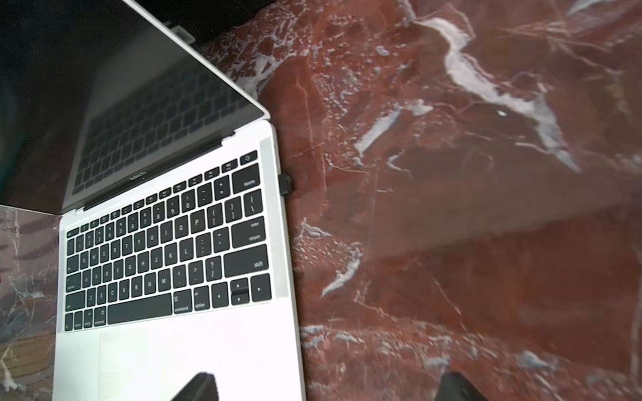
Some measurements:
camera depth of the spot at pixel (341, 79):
20.7 centimetres.
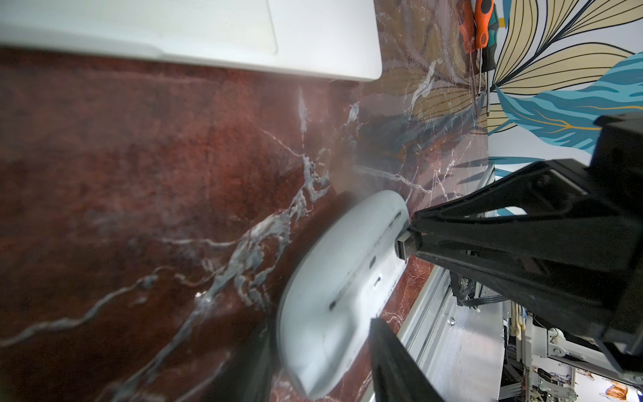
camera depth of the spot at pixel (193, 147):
7.6 centimetres.
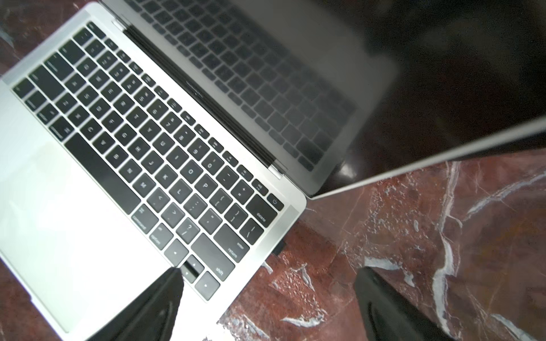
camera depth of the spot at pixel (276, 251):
17.3 centimetres.
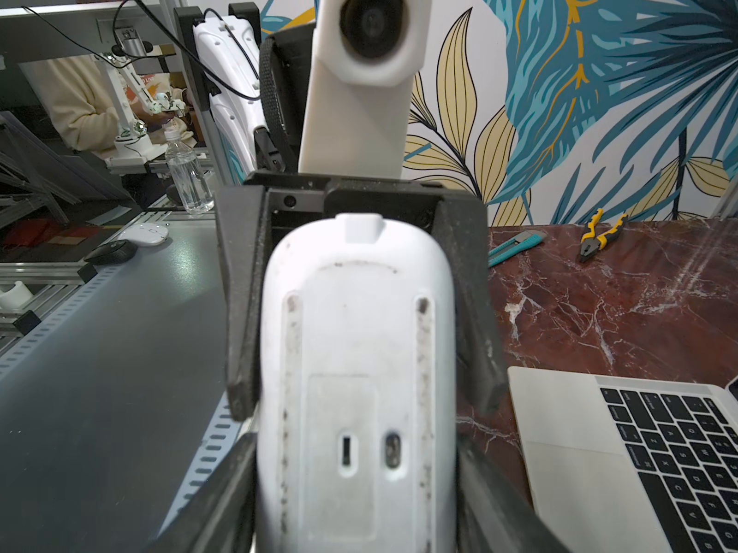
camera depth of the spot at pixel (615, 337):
41.5 centimetres.
